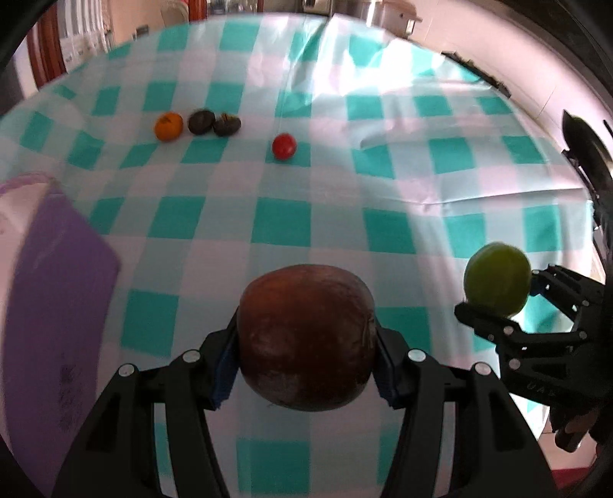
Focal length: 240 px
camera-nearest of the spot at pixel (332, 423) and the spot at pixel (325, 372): The spot at pixel (325, 372).
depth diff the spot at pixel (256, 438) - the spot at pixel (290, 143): -12.4 cm.
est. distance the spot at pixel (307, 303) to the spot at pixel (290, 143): 22.9 cm.
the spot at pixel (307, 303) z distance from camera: 8.3 cm.
